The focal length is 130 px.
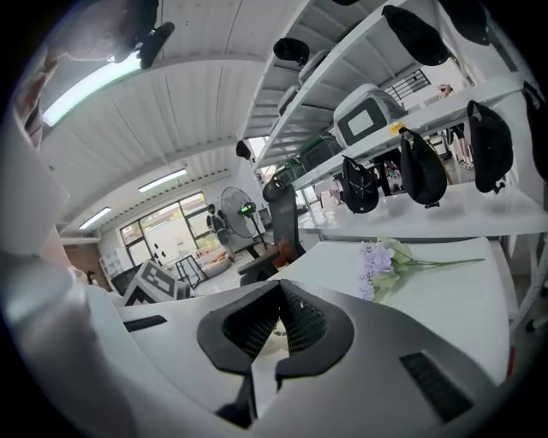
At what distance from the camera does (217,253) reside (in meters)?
3.498

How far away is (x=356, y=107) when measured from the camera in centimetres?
42.1

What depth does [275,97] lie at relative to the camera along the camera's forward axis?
0.945 meters

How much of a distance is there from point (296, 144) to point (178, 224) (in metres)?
4.413

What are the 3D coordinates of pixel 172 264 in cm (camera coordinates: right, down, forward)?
(-333.9, 146.4, 326.2)

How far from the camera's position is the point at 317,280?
377 mm

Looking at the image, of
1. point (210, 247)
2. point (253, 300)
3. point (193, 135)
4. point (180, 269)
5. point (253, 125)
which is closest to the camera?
point (253, 300)

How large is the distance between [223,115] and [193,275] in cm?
382.8

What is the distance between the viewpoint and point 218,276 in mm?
2784

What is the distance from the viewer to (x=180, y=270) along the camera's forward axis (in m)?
2.747

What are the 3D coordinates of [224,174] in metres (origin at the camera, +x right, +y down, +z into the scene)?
(-1.921, -1.529, 4.262)

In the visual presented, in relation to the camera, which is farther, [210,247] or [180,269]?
[210,247]

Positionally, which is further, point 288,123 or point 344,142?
point 288,123

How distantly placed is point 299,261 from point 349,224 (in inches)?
16.19

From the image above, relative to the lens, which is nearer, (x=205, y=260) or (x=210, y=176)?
(x=205, y=260)

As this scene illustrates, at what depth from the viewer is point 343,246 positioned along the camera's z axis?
497mm

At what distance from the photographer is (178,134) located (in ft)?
5.888

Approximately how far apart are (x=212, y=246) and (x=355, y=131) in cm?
449.0

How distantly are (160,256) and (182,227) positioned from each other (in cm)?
128.6

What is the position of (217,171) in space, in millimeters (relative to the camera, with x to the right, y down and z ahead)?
(-2152, -1618, 4104)

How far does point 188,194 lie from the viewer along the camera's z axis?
12.513 ft

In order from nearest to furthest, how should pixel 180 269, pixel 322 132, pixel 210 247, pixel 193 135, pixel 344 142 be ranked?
1. pixel 344 142
2. pixel 322 132
3. pixel 193 135
4. pixel 180 269
5. pixel 210 247

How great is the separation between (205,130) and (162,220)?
3.339 metres
